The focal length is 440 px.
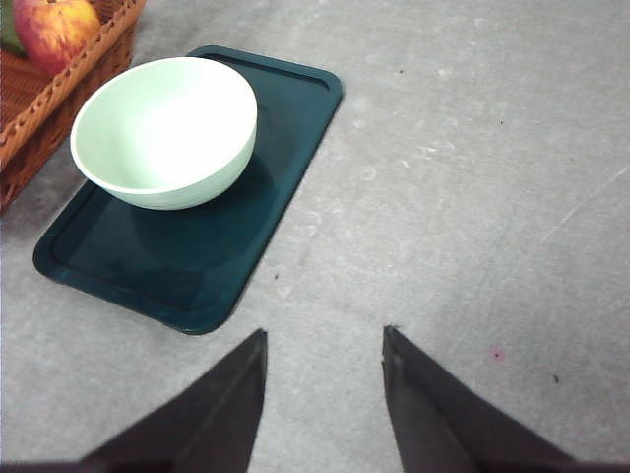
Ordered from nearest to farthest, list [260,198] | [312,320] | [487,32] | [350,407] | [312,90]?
[350,407] < [312,320] < [260,198] < [312,90] < [487,32]

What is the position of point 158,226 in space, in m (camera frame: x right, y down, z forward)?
(-0.129, -0.007, 0.350)

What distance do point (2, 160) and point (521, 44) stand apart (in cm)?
45.8

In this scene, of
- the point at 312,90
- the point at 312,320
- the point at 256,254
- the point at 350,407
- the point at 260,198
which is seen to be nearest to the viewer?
the point at 350,407

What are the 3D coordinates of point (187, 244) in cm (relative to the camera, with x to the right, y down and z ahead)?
(-10.4, 0.7, 33.9)

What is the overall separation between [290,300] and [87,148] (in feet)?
0.572

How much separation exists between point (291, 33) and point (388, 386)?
0.434 meters

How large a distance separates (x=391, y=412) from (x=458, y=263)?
0.229m

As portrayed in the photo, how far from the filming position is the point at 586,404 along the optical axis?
0.900 ft

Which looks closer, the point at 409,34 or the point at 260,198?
the point at 260,198

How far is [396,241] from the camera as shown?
337 mm

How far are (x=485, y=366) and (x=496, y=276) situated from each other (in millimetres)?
66

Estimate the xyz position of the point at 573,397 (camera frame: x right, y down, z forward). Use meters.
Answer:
(0.154, 0.100, 0.277)

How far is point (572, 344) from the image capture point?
293mm

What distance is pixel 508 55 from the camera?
0.433 metres

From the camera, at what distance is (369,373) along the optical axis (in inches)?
11.40

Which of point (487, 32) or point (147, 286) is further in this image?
point (487, 32)

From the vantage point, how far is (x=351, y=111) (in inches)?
15.97

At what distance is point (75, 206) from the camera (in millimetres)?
360

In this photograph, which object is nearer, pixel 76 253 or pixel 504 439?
pixel 504 439

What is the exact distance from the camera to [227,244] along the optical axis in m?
0.337

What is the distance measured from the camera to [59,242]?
345 mm

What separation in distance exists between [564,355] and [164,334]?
0.266 metres
